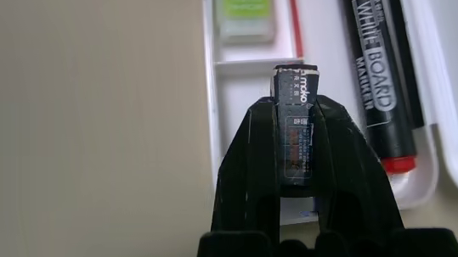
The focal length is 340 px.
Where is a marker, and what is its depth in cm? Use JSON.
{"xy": [387, 131], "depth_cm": 13.1}
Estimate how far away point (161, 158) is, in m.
0.133
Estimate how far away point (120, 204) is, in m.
0.127
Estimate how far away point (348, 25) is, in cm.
14.6
